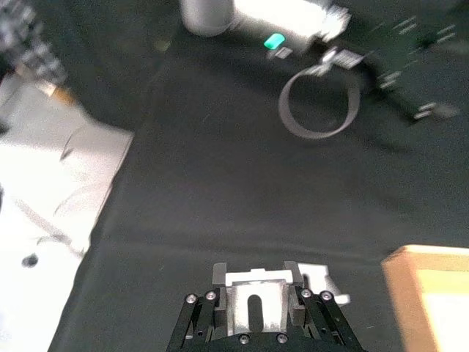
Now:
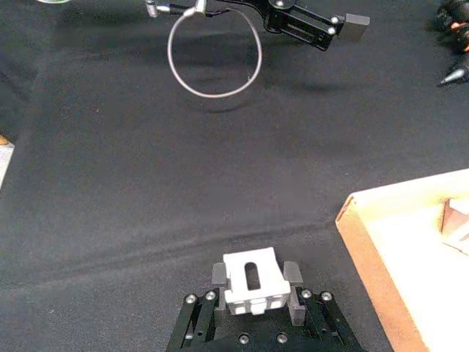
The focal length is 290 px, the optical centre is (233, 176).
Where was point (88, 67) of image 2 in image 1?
[201, 78]
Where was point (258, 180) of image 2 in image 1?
[326, 211]
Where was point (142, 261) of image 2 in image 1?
[228, 248]
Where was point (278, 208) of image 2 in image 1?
[338, 238]
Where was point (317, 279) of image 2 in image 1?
[360, 303]
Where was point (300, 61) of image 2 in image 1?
[377, 120]
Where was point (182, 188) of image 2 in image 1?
[265, 200]
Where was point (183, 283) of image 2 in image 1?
hidden
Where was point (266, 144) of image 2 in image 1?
[337, 183]
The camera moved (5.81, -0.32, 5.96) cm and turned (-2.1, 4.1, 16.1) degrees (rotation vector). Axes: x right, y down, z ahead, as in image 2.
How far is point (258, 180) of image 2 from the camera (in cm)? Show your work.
Same point in image 1: (326, 211)
Lens distortion: small
Without the rotation = (326, 211) rotated by (2.1, -4.1, -16.1) degrees = (308, 176)
Disparity in x = 308 - 258 = 50 px
Pixels from centre = 308 - 233 = 75 px
Depth = (focal length * move right - pixels from centre * move ahead) / disparity = (290 * 5.81 - 75 * 5.96) / 50 = (1684.9 - 447) / 50 = 1237.9 / 50 = 24.8 cm
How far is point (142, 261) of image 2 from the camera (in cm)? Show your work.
Same point in image 1: (228, 248)
Lens distortion: small
Without the rotation = (228, 248) rotated by (2.1, -4.1, -16.1) degrees = (226, 238)
Disparity in x = 226 - 142 = 84 px
Pixels from centre = 226 - 233 = -7 px
Depth = (focal length * move right - pixels from centre * move ahead) / disparity = (290 * 5.81 - (-7) * 5.96) / 84 = (1684.9 - (-41.72)) / 84 = 1726.62 / 84 = 20.6 cm
